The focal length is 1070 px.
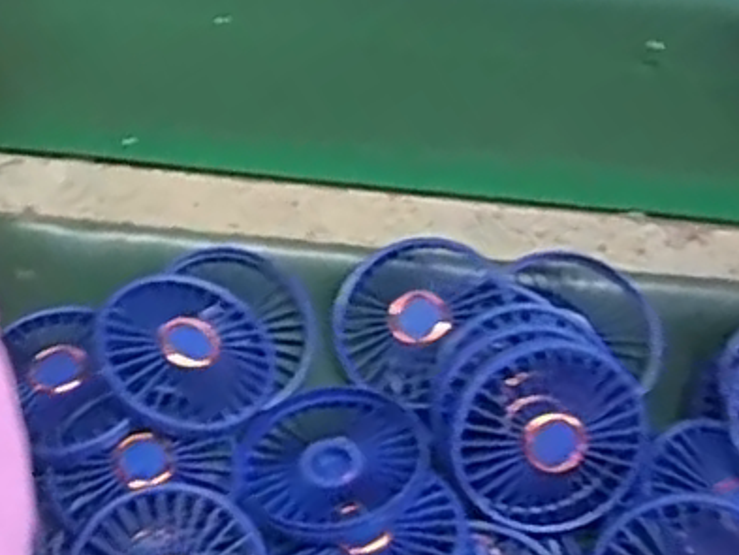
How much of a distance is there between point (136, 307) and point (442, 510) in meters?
0.168

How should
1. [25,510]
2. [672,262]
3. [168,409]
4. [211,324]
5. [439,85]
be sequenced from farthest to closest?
[439,85]
[672,262]
[211,324]
[168,409]
[25,510]

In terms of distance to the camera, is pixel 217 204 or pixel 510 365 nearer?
pixel 510 365

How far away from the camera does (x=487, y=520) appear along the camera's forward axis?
0.502m

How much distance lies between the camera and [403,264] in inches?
22.06

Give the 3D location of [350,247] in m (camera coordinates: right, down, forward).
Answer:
(-0.011, -0.016, 0.571)

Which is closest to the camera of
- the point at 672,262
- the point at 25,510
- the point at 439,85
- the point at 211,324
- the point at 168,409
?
the point at 25,510

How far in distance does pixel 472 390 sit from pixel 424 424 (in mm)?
33

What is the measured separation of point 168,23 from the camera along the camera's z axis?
62.1 centimetres

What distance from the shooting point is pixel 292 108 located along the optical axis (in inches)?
25.26

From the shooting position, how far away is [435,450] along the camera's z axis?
50.4 cm

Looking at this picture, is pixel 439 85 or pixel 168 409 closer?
pixel 168 409

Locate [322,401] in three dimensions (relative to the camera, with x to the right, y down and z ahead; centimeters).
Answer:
(-2.4, 6.1, 53.1)

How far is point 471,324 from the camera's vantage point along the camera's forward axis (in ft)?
1.737

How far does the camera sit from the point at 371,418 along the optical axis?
1.715 feet

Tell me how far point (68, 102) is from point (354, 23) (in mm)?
189

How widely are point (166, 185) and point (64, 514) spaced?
0.187m

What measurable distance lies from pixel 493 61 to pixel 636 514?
12.64 inches

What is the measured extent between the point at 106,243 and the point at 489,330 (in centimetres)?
19.2

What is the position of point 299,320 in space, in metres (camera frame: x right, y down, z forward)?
(-0.036, 0.022, 0.543)

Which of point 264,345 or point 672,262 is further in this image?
point 672,262

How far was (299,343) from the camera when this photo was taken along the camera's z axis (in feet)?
1.776

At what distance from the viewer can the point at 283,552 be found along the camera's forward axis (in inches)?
18.63
